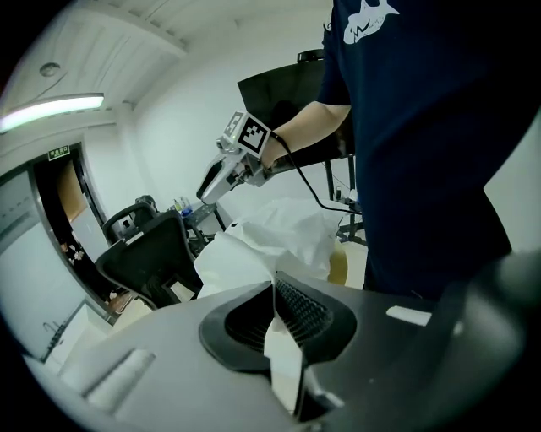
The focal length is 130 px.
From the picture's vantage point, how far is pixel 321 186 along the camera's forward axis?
1309 millimetres

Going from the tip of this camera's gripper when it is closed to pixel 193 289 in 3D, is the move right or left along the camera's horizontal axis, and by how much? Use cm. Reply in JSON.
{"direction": "left", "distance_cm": 51.3}

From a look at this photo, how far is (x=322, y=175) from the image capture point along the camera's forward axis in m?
1.256

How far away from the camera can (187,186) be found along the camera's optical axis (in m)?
1.536

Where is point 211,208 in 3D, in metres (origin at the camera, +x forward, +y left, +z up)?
(1.494, 0.759, 0.040)

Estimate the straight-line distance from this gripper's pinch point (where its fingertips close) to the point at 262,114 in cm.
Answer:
91.8

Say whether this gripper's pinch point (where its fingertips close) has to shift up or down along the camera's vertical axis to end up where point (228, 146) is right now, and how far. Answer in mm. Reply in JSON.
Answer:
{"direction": "up", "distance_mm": 185}

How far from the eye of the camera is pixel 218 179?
0.230m

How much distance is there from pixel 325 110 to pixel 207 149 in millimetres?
1412

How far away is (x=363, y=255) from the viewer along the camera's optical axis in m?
1.096

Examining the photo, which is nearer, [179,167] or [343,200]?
[343,200]

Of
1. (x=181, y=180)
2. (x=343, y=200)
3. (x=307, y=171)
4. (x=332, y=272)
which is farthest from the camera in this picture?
(x=181, y=180)

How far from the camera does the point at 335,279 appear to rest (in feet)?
1.215

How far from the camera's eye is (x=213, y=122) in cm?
113.1

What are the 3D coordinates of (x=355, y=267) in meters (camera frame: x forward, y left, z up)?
(1.022, -0.777, -0.528)

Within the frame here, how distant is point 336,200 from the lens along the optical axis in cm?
104.5

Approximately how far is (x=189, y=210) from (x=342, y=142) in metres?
1.567

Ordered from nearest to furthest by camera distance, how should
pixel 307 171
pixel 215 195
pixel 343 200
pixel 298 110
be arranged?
pixel 215 195, pixel 298 110, pixel 343 200, pixel 307 171

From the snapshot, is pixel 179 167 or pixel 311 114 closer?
pixel 311 114

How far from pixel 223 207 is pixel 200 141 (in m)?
0.863

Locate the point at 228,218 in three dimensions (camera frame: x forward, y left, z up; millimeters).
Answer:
(1668, 597, -82)

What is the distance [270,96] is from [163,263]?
119.6 centimetres

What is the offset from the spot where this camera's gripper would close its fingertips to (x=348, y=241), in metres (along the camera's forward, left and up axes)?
(1.151, -0.822, -0.274)

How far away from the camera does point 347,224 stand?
1.456 metres

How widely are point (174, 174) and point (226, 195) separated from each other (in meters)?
0.846

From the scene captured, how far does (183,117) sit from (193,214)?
1.177 metres
